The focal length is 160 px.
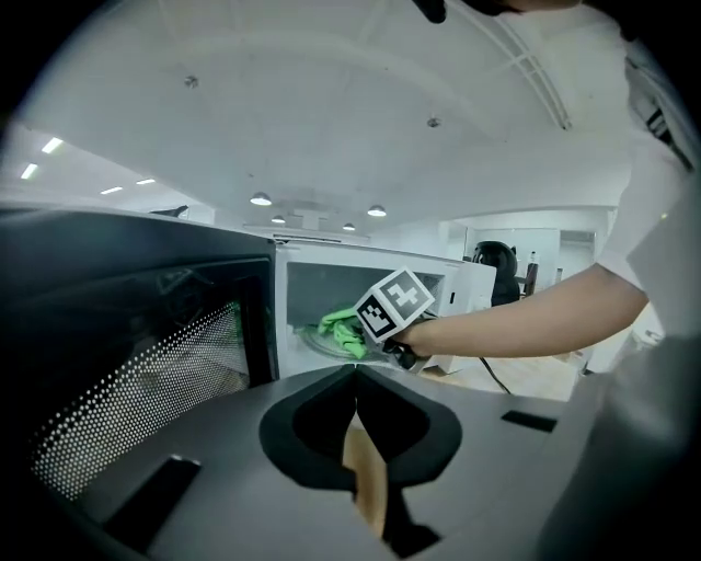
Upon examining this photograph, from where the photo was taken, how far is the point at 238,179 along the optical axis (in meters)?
3.469

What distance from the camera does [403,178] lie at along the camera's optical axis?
3700mm

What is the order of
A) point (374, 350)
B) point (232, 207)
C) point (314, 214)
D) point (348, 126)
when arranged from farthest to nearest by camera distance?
1. point (314, 214)
2. point (232, 207)
3. point (348, 126)
4. point (374, 350)

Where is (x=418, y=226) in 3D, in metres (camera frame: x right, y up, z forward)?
(2.086, 1.739, 4.934)

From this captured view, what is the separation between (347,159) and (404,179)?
4.952ft

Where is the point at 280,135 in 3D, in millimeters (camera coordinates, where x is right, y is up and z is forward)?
(-1484, 2973, 2563)

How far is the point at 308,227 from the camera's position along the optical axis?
622.2 cm

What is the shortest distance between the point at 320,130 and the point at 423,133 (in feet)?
6.413

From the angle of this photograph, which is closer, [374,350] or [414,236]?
[374,350]

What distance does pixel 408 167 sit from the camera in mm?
3275

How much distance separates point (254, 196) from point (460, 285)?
4.365 m

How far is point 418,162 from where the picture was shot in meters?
3.055

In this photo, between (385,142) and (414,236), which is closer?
(385,142)

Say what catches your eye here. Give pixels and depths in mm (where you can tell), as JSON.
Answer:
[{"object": "cloth", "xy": [342, 329], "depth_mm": 338}, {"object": "plate", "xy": [312, 347]}]

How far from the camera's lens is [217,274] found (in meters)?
0.101

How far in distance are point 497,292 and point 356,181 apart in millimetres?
4532

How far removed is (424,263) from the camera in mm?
288

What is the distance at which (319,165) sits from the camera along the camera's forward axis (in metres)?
3.650
